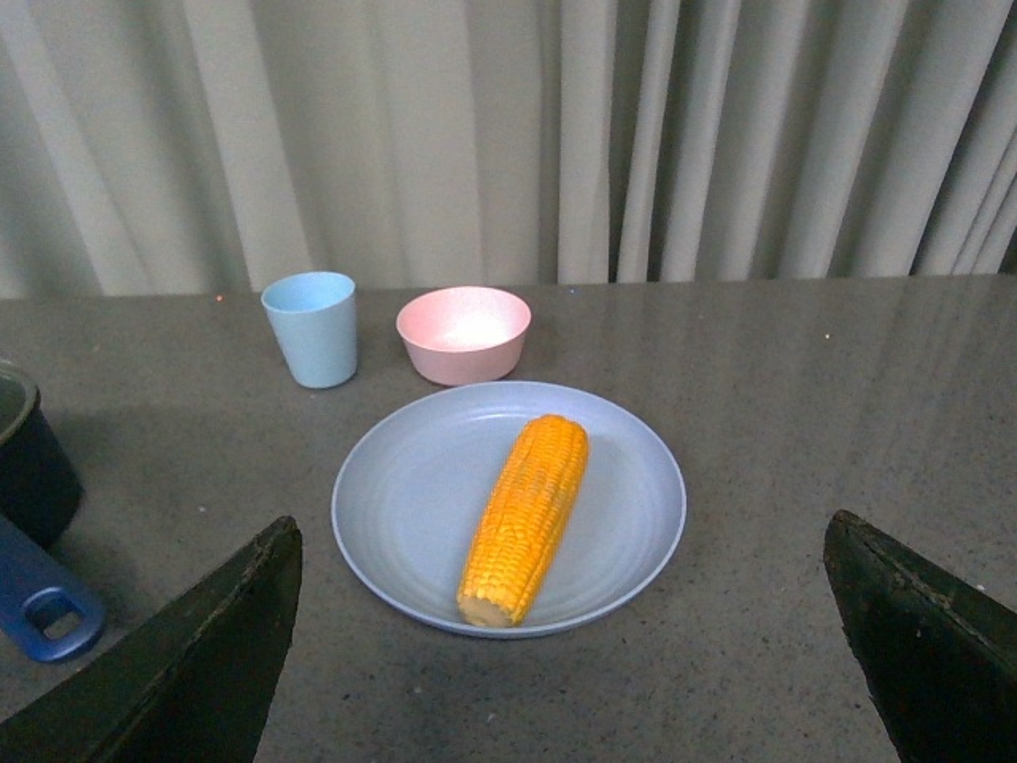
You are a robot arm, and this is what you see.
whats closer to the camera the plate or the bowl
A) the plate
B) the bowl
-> A
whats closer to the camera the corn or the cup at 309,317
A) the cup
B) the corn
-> B
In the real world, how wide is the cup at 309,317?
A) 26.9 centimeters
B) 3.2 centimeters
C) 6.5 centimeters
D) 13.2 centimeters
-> C
